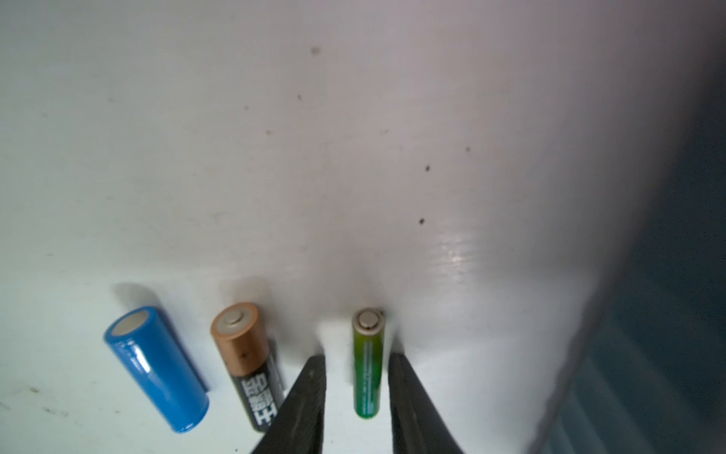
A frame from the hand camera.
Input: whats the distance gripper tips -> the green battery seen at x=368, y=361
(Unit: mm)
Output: 19 millimetres
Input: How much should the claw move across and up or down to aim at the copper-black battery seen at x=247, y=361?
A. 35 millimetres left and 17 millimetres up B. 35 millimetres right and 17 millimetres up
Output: A.
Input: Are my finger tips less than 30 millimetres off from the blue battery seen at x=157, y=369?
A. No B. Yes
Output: A.
